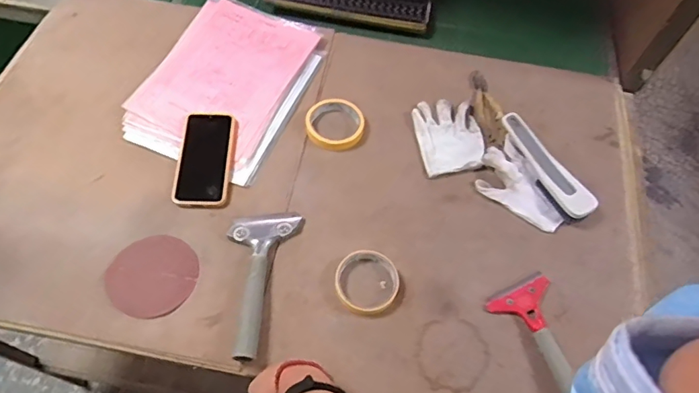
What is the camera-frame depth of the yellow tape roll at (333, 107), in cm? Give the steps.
Edge pixels: (305, 124), (365, 124)
Physical size across the line of sight ≈ 9.6 cm
Size in pixels = 365 − 305 = 60 px
Focal length ≈ 480 px
Depth = focal length × physical size ÷ size in pixels = 480 × 9.6 ÷ 60 = 76.8 cm
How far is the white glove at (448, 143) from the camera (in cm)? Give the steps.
Edge pixels: (441, 99), (456, 172)
Physical size across the line of sight ≈ 12.1 cm
Size in pixels = √((456 − 441)² + (172 − 99)²) = 75 px
Depth = focal length × physical size ÷ size in pixels = 480 × 12.1 ÷ 75 = 77.4 cm
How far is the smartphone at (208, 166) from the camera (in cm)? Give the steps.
Edge pixels: (211, 113), (198, 206)
Physical size across the line of sight ≈ 14.2 cm
Size in pixels = √((211 − 198)² + (206 − 113)²) = 94 px
Depth = focal length × physical size ÷ size in pixels = 480 × 14.2 ÷ 94 = 72.5 cm
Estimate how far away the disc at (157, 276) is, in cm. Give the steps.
Edge pixels: (104, 276), (198, 276)
Physical size across the line of sight ≈ 12.7 cm
Size in pixels = 198 − 104 = 94 px
Depth = focal length × physical size ÷ size in pixels = 480 × 12.7 ÷ 94 = 64.9 cm
